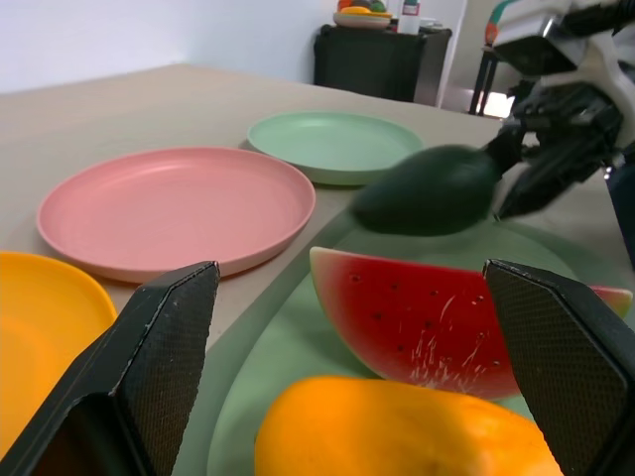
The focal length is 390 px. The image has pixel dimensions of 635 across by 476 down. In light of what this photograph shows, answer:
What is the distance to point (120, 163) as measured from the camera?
1.155 ft

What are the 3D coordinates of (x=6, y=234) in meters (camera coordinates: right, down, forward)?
(-0.222, -0.004, 0.276)

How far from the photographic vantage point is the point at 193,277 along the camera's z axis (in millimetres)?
85

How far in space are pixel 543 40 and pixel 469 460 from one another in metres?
0.21

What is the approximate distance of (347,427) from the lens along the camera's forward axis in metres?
0.11

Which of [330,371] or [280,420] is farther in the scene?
[330,371]

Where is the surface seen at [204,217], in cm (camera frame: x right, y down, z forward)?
(-8.8, -1.8, 30.6)

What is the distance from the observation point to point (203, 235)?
286 mm

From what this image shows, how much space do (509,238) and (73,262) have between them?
29.6cm

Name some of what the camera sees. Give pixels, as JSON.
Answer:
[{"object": "dark cabinet", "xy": [381, 59]}]

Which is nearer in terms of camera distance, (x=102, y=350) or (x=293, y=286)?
(x=102, y=350)

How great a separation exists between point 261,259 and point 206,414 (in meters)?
0.11

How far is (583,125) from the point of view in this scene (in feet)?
0.71

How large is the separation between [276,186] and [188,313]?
0.896 feet

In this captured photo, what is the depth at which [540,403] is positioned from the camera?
7.9cm

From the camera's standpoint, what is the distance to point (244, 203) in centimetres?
32.8

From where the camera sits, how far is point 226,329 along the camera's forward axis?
0.21 meters

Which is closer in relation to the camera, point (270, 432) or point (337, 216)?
point (270, 432)
